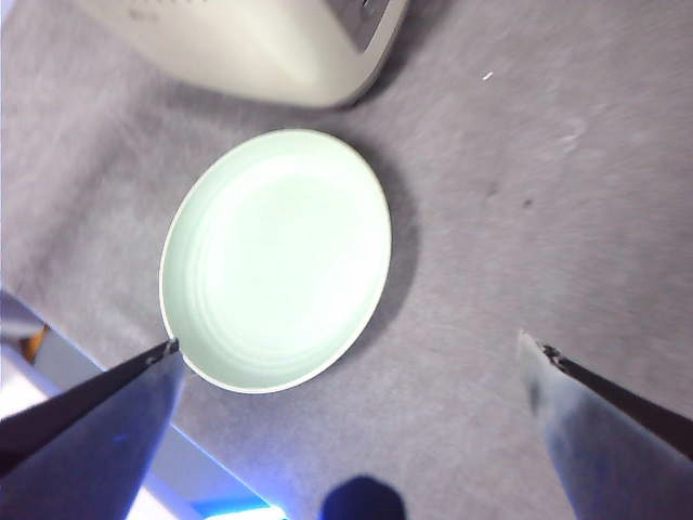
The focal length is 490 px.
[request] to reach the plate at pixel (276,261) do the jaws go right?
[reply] No
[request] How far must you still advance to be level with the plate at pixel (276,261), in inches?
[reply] Looks like 9.3 inches.
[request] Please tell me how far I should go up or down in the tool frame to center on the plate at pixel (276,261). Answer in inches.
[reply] The gripper should go 2.6 inches down.
